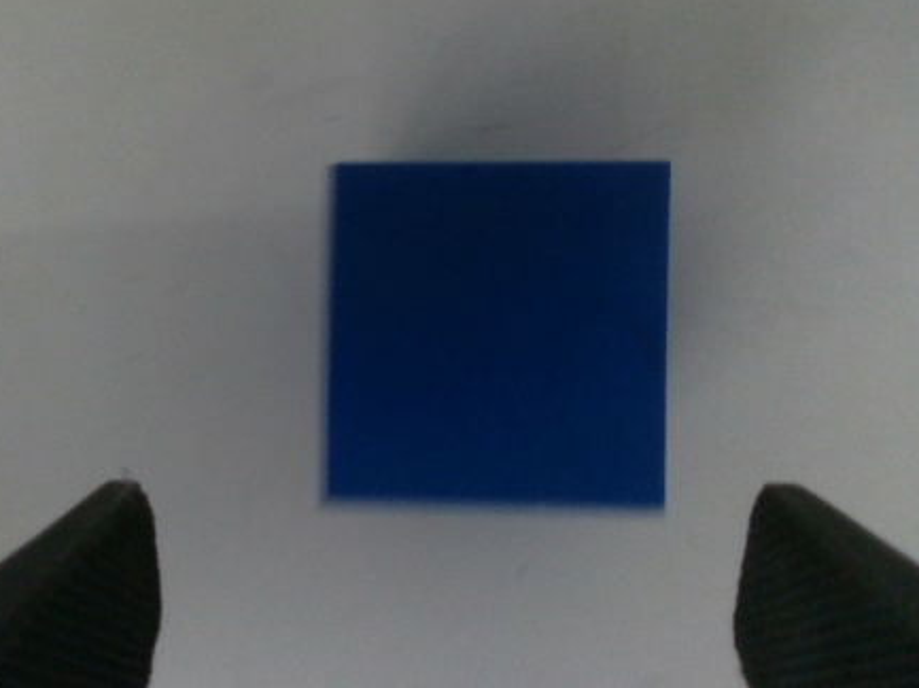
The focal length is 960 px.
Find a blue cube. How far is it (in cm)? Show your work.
Position in the image: (499, 304)
Edge pixels: (330, 330), (665, 335)
Size in the image = sqrt((665 - 330)^2 + (335 - 330)^2) = 335 px
Physical size ≈ 5.3 cm
Depth = focal length * physical size / size in the image = 960 * 5.3 / 335 = 15.2 cm
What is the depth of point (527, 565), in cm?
19.7
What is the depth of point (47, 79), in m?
0.205
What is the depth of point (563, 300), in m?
0.148
